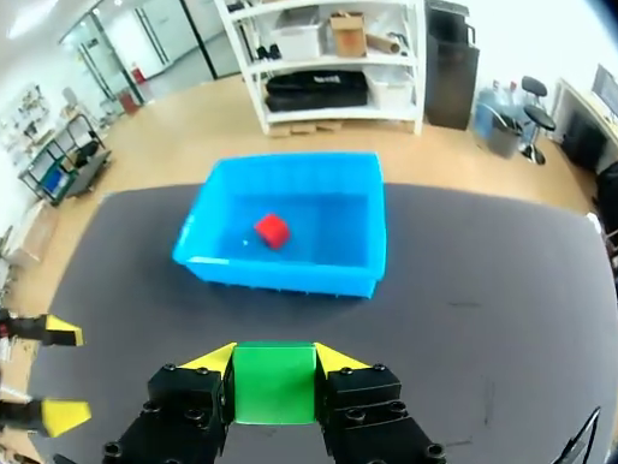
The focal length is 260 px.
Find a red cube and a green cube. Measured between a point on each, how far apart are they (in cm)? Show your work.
Red cube: pixel (271, 231), depth ~ 30.9 cm
Green cube: pixel (273, 384), depth ~ 9.4 cm
Offset across the image ~ 8.3 cm
Depth offset = 30.9 - 9.4 = 21.5 cm
Distance = sqrt(offset across the image**2 + depth offset**2) = sqrt(8.3**2 + 21.5**2) = 23.0 cm
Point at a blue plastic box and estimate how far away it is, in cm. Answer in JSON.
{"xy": [273, 274], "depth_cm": 25.4}
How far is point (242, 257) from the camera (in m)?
0.338
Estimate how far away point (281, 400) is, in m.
0.091
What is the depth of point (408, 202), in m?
0.323
